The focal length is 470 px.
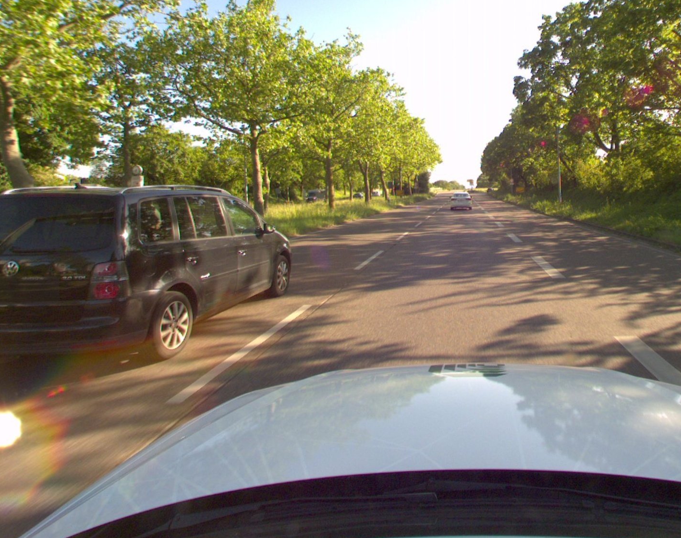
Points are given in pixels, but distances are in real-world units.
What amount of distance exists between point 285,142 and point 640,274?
22132 millimetres

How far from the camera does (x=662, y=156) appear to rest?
1942 cm

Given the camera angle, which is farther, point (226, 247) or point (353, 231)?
point (353, 231)

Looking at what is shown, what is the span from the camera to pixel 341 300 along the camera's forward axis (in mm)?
7342

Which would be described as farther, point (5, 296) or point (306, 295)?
point (306, 295)

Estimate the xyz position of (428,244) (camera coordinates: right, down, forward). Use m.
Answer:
(2.71, -0.68, 14.14)

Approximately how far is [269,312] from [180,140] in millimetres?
58081

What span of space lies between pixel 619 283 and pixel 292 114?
18.1 m

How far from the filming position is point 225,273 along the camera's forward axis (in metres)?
5.87

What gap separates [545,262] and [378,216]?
22528mm

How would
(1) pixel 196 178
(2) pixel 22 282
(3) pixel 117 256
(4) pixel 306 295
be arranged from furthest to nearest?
(1) pixel 196 178 > (4) pixel 306 295 > (3) pixel 117 256 > (2) pixel 22 282

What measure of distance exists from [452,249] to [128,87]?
14.7 m

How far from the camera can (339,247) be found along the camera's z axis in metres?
14.5

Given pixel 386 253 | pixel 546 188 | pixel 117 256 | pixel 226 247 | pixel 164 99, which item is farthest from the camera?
pixel 546 188

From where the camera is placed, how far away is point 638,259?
9343mm

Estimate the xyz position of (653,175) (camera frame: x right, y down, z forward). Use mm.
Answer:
(15074, -4202, 19466)

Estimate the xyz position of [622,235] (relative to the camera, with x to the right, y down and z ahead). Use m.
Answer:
(9.37, -0.91, 13.99)

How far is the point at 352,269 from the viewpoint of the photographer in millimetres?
10123

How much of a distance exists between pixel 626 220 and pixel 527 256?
7.93m

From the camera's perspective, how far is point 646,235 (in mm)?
12295

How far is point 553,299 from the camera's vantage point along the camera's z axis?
20.8 ft

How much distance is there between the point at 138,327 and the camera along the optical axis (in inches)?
182

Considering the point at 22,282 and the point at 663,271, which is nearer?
the point at 22,282
